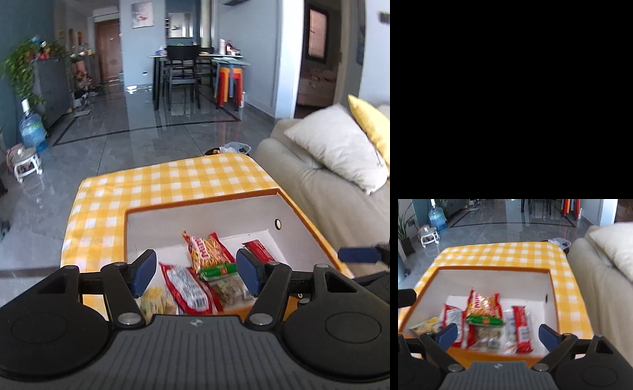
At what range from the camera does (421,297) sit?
0.939ft

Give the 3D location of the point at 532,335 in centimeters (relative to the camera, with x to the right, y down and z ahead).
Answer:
(4.1, 9.7, 33.8)

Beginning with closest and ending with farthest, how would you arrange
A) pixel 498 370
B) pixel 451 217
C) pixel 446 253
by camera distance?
pixel 498 370
pixel 446 253
pixel 451 217

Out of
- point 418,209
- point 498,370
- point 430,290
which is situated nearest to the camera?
point 498,370

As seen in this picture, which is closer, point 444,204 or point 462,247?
point 462,247

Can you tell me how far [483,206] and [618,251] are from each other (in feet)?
11.299

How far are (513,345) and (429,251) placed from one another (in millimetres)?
1729

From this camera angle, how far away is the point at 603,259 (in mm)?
618

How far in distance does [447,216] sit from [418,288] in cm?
241.0

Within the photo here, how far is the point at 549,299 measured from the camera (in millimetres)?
328

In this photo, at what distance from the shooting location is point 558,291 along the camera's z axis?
448mm

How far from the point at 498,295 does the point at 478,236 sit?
1612mm

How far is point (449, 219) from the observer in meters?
2.301

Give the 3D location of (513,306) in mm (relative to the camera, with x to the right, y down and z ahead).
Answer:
(-4, 29, 348)

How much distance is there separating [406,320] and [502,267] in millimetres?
249

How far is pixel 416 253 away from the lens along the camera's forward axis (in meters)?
1.501

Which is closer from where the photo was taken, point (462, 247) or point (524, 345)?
point (524, 345)

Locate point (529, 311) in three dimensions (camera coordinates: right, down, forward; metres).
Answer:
(0.037, 0.046, 0.388)

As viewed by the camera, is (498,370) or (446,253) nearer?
(498,370)

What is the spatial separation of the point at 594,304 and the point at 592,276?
0.134 metres

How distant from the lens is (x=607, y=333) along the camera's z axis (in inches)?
16.82

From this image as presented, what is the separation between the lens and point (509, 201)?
343.8 cm

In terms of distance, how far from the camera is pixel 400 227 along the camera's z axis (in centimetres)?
123.3
